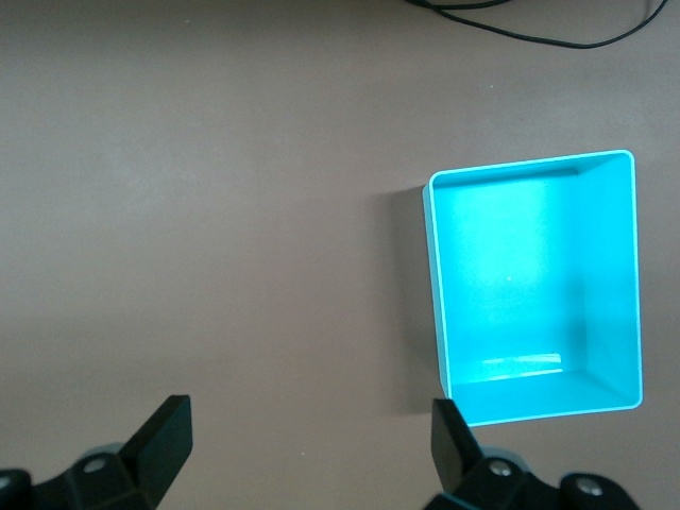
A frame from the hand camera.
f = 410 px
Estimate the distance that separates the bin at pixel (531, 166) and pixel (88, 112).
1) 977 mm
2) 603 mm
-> 2) 603 mm
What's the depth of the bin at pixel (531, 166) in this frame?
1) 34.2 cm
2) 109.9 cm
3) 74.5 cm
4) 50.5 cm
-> 4) 50.5 cm
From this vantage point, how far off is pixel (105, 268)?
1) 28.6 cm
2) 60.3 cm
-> 2) 60.3 cm
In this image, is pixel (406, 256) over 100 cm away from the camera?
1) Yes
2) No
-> 2) No
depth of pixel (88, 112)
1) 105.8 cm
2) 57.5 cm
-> 2) 57.5 cm
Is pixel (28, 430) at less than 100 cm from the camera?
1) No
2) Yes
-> 2) Yes
